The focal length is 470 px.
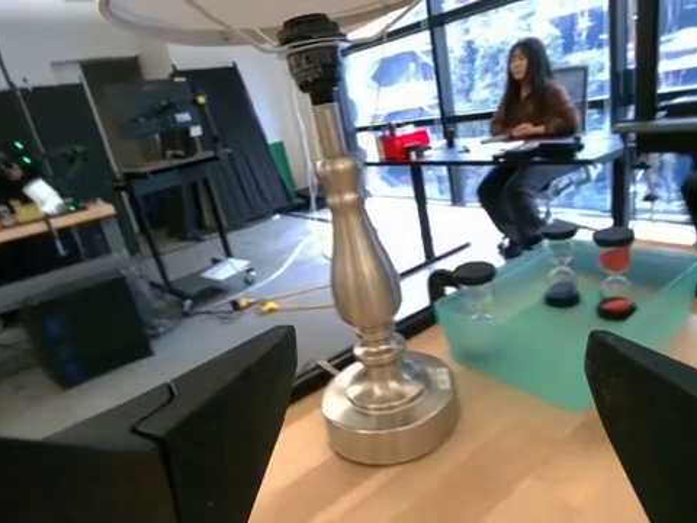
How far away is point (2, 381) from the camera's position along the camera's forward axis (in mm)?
2890

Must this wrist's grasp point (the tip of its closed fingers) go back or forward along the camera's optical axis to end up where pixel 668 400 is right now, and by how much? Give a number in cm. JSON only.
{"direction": "back", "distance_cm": 3.5}

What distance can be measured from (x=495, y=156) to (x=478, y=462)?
6.465ft

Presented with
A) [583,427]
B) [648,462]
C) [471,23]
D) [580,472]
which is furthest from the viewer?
[471,23]

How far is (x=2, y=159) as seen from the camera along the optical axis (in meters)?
2.76

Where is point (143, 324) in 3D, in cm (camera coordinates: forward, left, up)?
(277.3, 115.4, -35.9)

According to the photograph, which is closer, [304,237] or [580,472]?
[580,472]

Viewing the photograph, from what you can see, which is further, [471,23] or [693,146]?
[471,23]

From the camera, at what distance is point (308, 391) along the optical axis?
518 mm

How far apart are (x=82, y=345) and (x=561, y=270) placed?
268.0cm

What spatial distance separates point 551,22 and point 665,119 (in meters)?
2.74

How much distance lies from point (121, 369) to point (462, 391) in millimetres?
2670

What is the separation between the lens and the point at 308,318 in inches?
111.93

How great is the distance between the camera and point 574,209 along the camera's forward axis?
3.21 meters

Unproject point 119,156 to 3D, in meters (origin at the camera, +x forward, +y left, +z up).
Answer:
(3.329, 1.532, 0.710)

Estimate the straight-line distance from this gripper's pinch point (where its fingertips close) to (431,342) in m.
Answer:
0.48

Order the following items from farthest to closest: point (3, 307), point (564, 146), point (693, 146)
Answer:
point (3, 307) → point (564, 146) → point (693, 146)

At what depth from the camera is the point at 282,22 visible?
34.0 cm

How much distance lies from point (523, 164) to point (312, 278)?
1.90 m

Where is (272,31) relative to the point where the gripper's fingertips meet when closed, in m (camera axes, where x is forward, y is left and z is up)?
(0.243, 0.076, 0.188)

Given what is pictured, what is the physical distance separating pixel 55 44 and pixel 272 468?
4998 millimetres

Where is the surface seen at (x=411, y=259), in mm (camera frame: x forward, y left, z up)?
(3356, -459, 15)

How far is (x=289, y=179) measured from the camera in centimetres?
549.7

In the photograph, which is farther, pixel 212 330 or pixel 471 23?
pixel 471 23

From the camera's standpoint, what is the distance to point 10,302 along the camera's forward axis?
2.66 m

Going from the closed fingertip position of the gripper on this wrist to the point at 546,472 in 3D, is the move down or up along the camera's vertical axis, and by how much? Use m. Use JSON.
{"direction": "down", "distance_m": 0.143}

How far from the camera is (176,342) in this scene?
114.10 inches
